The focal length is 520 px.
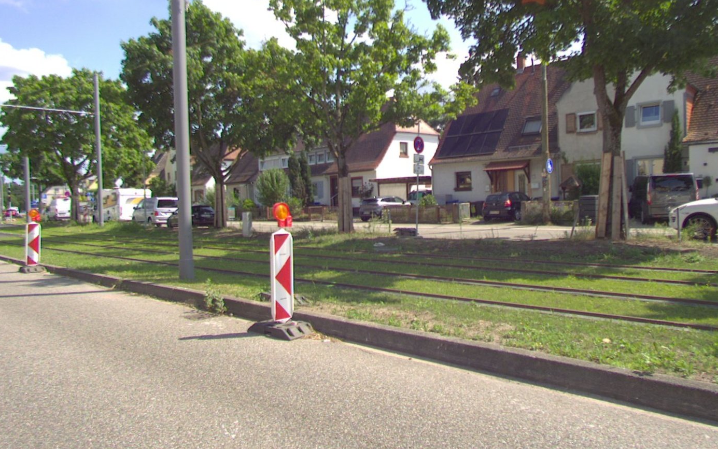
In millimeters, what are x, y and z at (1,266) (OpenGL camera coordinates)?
(-10498, -1203, -15667)

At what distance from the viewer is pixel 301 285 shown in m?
9.81

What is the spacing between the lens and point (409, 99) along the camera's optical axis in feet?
75.0

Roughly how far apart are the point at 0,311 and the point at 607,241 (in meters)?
13.1

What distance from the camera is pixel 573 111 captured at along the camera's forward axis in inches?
1073

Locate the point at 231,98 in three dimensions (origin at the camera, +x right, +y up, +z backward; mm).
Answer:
(-6154, 5927, -25024)

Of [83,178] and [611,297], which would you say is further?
[83,178]

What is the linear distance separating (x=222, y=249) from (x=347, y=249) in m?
5.28

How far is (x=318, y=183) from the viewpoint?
4300cm

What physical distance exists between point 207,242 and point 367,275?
13.6 meters

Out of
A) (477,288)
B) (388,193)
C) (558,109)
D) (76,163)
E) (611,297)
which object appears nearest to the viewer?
(611,297)

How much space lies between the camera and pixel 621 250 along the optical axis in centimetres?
1224

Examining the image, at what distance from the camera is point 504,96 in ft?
110

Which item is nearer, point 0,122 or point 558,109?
point 558,109

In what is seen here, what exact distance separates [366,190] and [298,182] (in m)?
5.52

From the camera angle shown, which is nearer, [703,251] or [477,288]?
[477,288]

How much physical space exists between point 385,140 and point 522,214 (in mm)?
17891

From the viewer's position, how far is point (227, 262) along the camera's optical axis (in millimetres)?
14414

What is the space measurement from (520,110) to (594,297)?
86.2ft

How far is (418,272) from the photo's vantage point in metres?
11.2

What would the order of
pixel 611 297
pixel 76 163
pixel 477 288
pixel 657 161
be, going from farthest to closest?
pixel 76 163
pixel 657 161
pixel 477 288
pixel 611 297

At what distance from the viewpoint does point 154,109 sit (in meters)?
25.5

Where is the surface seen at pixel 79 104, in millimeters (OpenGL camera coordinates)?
(-22162, 9269, -41564)
